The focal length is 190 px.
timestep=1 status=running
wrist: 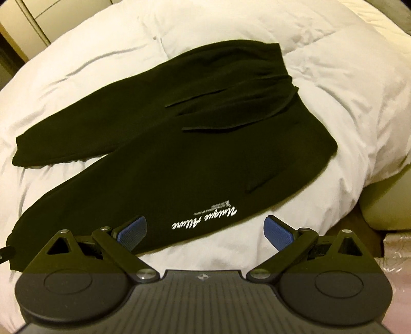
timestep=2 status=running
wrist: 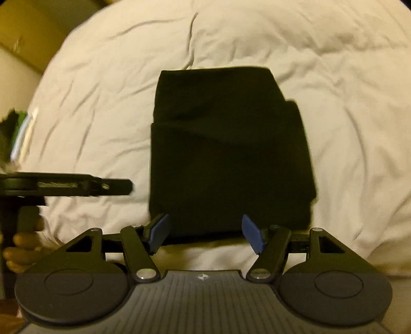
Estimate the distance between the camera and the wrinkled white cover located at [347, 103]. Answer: 239 mm from the camera.
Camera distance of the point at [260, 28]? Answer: About 291 mm from the camera.
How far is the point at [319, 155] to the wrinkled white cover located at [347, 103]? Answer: Around 119 mm, point to point.
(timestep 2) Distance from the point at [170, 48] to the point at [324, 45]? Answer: Looks like 351 mm.
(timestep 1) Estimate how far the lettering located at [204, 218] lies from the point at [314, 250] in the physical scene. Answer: About 215 mm apart.
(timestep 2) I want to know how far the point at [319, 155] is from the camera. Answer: About 235 mm from the camera.
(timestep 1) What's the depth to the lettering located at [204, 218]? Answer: I'd estimate 283 mm.
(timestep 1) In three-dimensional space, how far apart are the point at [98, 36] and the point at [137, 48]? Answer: Around 301 mm.
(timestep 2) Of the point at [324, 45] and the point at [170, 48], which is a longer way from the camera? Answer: Farther: the point at [170, 48]
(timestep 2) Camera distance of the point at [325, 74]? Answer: Estimated at 266 mm.
